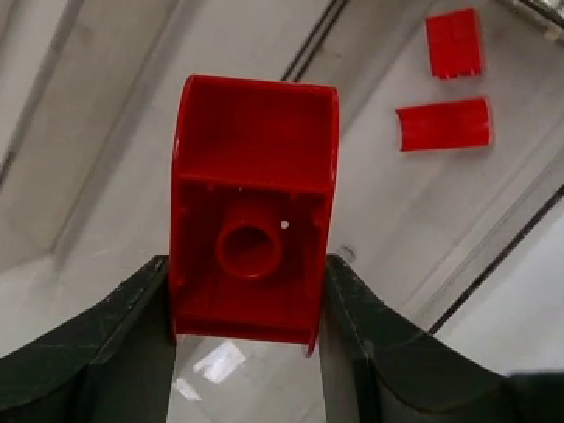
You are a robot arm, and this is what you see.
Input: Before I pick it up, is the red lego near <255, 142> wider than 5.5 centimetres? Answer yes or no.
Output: no
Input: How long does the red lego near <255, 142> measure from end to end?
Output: 5.6 centimetres
